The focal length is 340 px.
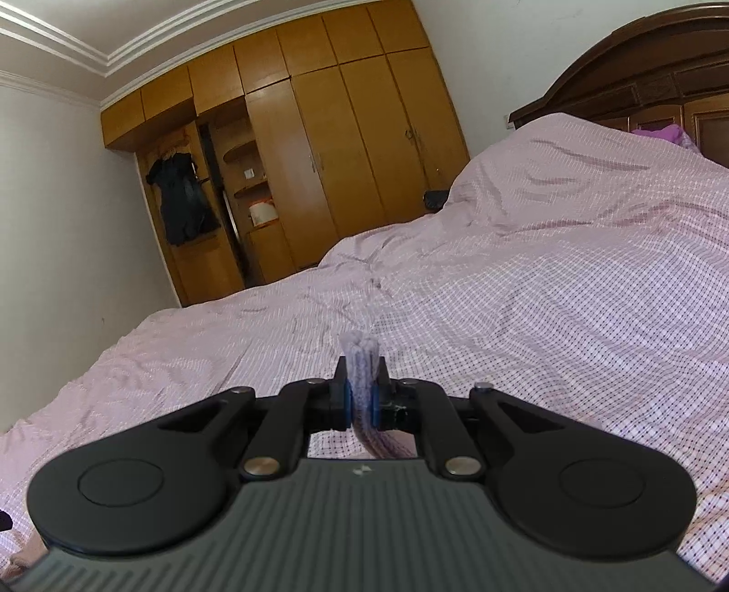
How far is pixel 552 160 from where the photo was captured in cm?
92.8

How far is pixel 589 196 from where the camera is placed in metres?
0.737

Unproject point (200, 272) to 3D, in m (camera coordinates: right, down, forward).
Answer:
(-1.736, -0.208, 3.344)

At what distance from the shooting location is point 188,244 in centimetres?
329.7

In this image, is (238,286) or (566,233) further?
(238,286)

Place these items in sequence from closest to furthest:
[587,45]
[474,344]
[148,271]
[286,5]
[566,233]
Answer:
[474,344]
[566,233]
[587,45]
[286,5]
[148,271]

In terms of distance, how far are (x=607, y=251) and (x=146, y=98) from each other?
12.562 ft

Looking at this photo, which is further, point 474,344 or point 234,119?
point 234,119

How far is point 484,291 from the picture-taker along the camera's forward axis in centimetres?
53.8

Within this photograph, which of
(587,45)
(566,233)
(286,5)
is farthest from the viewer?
(286,5)

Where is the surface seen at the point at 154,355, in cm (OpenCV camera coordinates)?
(-58.6, 18.1, 81.6)

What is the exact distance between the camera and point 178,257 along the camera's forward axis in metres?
3.364

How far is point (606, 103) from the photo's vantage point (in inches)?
40.05

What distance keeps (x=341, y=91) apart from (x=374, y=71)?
0.387m

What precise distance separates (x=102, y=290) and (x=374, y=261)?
97.39 inches

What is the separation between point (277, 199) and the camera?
2811mm

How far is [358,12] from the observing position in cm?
255.2

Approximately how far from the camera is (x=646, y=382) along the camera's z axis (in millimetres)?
235

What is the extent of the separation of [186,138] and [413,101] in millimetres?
2379

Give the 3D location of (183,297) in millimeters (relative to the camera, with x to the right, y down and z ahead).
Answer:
(-2025, 63, 3459)

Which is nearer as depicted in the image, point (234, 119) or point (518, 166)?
point (518, 166)

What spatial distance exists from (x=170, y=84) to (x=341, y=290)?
3184mm

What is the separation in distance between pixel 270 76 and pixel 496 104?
1.987 meters
